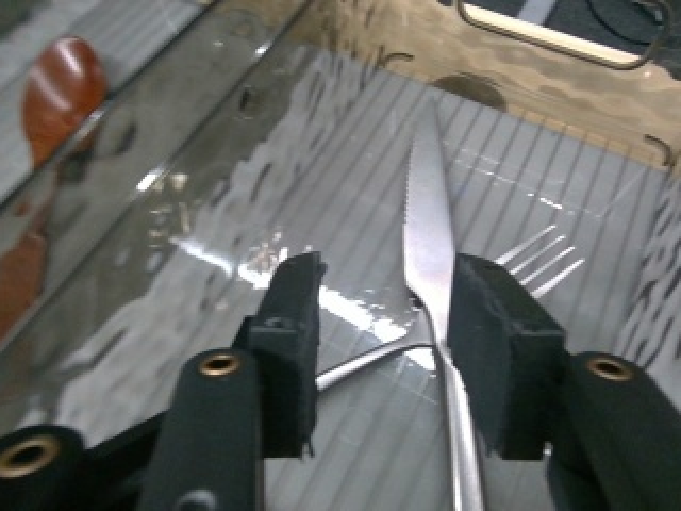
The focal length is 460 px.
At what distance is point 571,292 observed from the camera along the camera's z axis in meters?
0.187

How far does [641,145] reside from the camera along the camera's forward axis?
0.711 ft

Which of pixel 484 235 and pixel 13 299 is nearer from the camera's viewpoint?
pixel 13 299

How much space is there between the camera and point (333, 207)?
0.693 ft

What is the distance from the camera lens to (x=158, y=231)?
0.466ft

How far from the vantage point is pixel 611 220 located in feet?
0.660

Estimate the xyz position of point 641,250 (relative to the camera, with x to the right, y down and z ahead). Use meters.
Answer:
(0.127, -0.002, 0.194)

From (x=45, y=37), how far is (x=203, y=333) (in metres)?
0.208

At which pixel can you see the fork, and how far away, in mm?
(539, 260), 194 mm

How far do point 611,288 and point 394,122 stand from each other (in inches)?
4.86

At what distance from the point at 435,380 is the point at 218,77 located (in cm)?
14.3

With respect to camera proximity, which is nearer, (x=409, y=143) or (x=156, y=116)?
(x=156, y=116)

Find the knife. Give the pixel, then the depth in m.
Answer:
(428,224), 0.199 m

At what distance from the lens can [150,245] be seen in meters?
0.142

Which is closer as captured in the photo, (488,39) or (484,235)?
(484,235)

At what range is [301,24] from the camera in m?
0.166

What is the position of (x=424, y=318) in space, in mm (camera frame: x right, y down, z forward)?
(33, 25, 183)

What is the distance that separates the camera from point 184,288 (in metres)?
0.169

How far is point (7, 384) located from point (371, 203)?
0.148 metres
